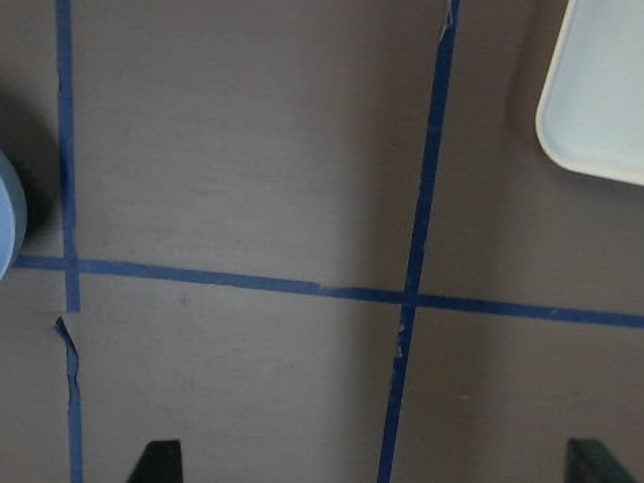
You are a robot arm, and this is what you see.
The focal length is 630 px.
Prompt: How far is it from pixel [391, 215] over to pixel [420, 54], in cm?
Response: 10.5 cm

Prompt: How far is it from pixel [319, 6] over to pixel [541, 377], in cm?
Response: 30.1 cm

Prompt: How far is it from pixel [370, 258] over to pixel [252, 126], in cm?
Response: 12.0 cm

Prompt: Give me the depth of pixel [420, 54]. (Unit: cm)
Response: 39.2 cm

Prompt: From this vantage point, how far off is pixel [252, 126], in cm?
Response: 41.0 cm

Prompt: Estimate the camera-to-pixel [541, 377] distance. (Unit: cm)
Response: 45.8 cm

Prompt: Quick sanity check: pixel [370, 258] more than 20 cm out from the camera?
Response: Yes

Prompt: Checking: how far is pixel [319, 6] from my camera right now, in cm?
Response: 38.5 cm

